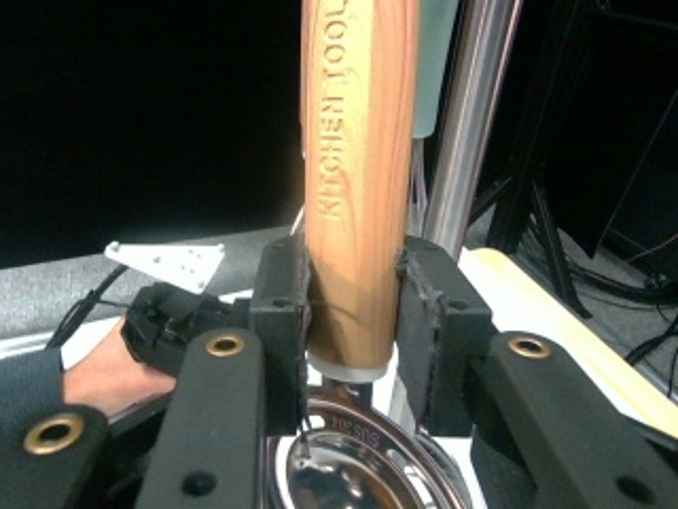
Operator: Can you tell me whether the spot at (x=611, y=249) or the spot at (x=611, y=370) is closer to the camera? Reply in plain English.
Robot: Of the spot at (x=611, y=249) and the spot at (x=611, y=370), the shallower in depth is the spot at (x=611, y=370).
Operator: What depth would a depth sensor at the camera report for the spot at (x=342, y=24), in centimeters? Reply in plain English.
Robot: Measured from the camera, the spot at (x=342, y=24) is 8 centimetres away.
Operator: Tell me the distance between the camera and the spot at (x=291, y=317). Give it in centimeters. Reply in plain English.
Robot: Relative to the camera, the spot at (x=291, y=317) sits at a depth of 7 centimetres.
